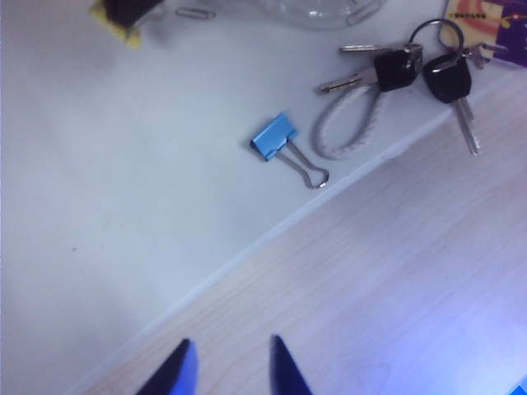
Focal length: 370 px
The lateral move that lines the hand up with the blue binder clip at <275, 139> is 0.011 m to the right.
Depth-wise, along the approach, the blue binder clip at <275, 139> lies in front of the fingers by 0.138 m.
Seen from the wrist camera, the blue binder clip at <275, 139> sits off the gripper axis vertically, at 0.006 m up.
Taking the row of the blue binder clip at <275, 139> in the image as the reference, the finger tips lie below it.
